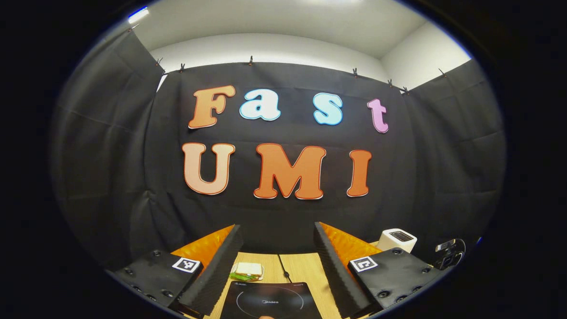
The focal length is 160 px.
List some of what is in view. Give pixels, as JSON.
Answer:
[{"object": "cooktop", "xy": [269, 301]}]

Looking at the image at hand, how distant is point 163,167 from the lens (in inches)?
28.74

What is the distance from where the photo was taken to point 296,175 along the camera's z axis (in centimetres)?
75.7

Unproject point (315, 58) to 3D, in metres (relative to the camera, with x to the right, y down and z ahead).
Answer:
(0.422, -1.393, 1.461)

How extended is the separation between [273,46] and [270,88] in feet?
4.130

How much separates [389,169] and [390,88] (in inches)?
29.66

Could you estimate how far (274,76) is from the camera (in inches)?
33.56

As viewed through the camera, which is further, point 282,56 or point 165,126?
point 282,56

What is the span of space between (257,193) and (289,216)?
218 millimetres

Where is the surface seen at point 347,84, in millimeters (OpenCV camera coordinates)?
(447, -581, 874)

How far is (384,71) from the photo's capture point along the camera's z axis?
1.600m

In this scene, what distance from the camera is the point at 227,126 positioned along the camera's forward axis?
763mm

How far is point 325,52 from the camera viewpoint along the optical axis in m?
1.495

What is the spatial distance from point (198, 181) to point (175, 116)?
0.511 metres

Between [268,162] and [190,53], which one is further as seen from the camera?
[190,53]

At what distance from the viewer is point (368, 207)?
2.590 feet

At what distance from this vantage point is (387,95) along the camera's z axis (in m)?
0.880
